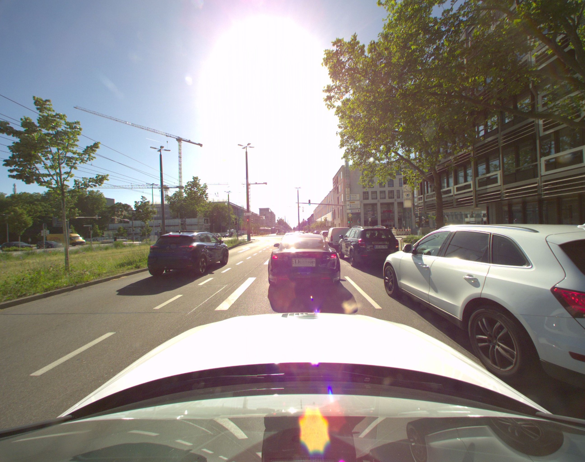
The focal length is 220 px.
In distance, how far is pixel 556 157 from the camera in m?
13.3

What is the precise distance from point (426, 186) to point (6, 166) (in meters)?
35.0

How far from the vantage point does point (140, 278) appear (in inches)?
294

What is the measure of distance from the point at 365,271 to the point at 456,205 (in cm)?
1913

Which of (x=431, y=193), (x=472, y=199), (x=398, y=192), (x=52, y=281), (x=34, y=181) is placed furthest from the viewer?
(x=398, y=192)

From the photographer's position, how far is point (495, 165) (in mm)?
18911

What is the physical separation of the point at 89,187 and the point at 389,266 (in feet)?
34.6

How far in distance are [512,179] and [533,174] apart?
4.89 ft

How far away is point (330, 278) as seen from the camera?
5333 mm

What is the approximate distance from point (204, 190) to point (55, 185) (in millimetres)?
10689

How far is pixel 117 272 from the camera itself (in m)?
7.89

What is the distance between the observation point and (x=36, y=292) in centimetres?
537

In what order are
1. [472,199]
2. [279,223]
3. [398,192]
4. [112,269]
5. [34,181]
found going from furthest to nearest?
[279,223], [398,192], [472,199], [112,269], [34,181]

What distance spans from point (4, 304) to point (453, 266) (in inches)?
329

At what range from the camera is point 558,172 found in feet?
45.9

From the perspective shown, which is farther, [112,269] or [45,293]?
[112,269]

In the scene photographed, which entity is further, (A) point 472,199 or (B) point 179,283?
(A) point 472,199

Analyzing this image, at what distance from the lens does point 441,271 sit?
10.6 ft

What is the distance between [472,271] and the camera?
105 inches

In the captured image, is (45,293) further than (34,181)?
No

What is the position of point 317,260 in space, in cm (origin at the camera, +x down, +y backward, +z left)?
(76, -547, -52)

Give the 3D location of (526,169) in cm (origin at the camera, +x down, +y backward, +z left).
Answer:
(-431, -1587, -1667)

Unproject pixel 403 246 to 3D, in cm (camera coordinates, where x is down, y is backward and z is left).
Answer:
(33, -430, -209)
